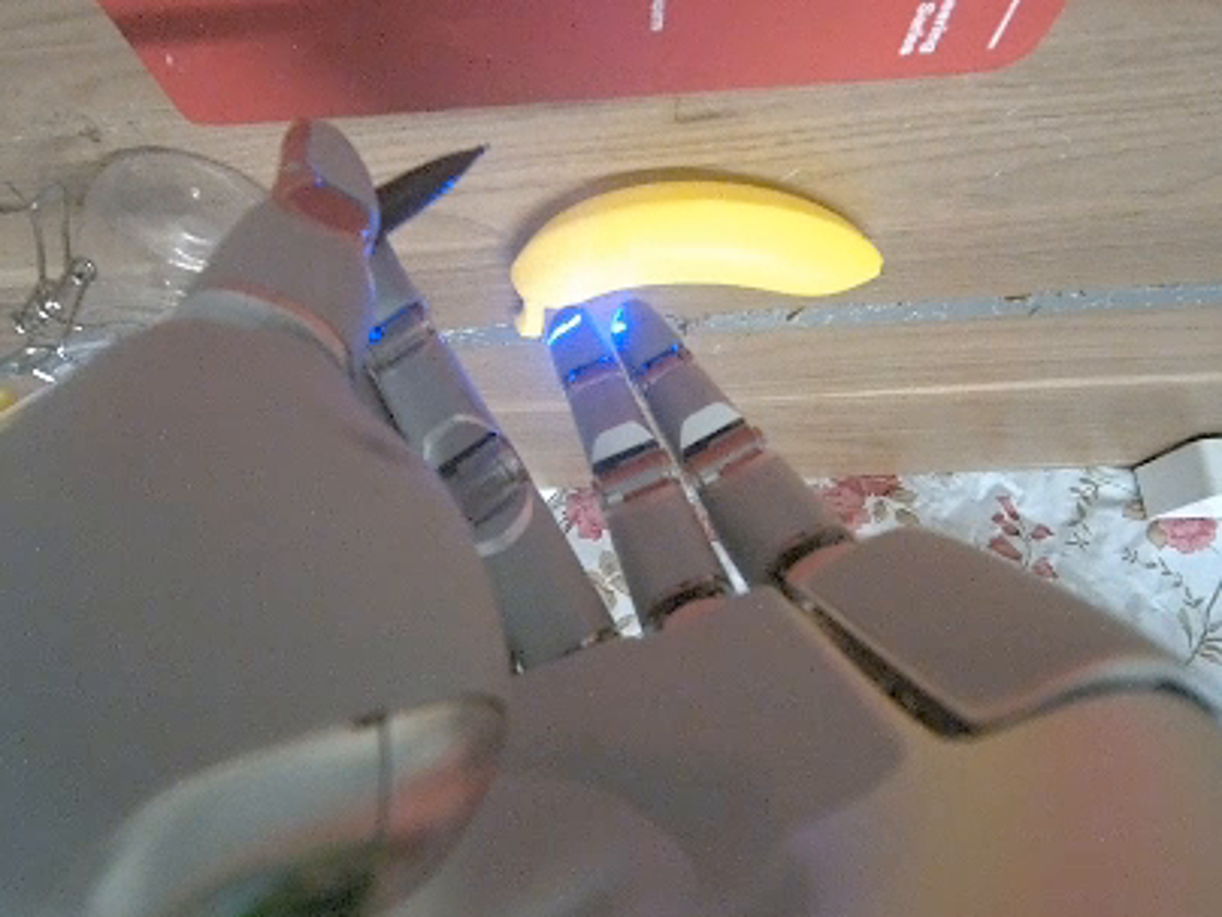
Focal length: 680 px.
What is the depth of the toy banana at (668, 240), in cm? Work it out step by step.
Actual span: about 13.7 cm
Edge pixels: (513, 260), (847, 219)
Span in pixels = sqrt((847 - 513)^2 + (260 - 219)^2) = 337 px
Depth = focal length * actual span / span in pixels = 680 * 13.7 / 337 = 27.6 cm
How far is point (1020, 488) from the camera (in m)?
0.580
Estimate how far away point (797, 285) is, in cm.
28.4
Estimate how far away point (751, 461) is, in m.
0.121
